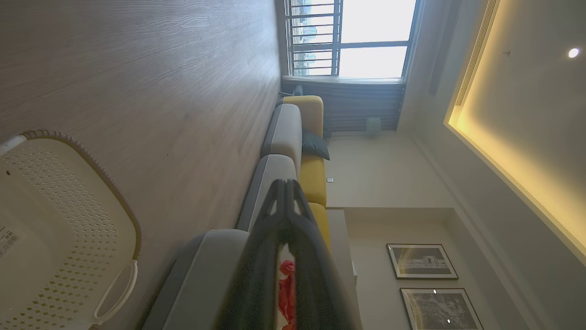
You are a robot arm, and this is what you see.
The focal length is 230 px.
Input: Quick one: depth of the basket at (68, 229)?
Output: 41.3 cm.
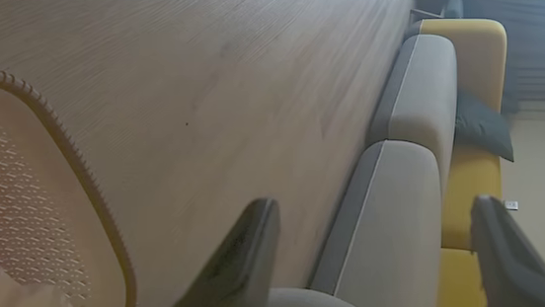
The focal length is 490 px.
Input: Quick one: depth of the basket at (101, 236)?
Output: 49.8 cm.
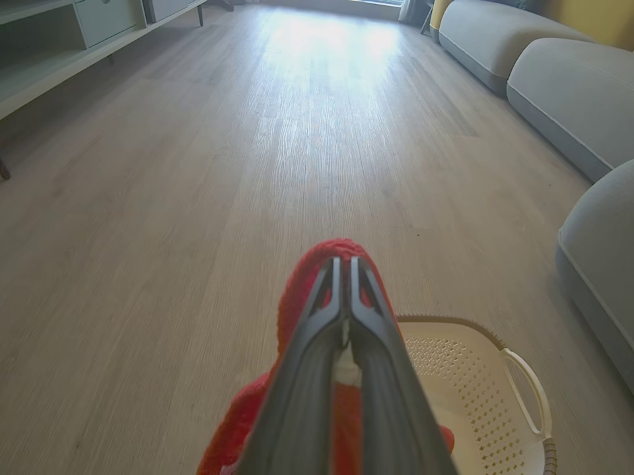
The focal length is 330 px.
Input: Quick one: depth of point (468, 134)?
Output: 127.3 cm.
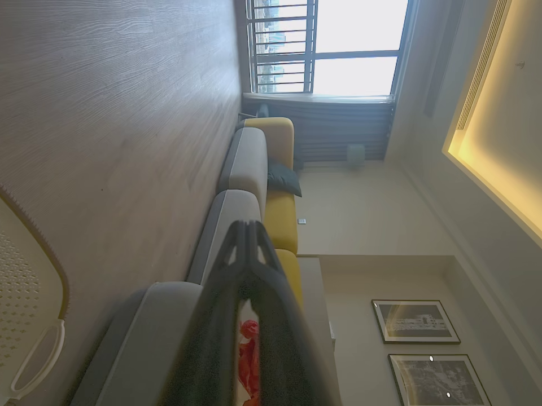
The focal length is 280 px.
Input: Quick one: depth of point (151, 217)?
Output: 104.6 cm.
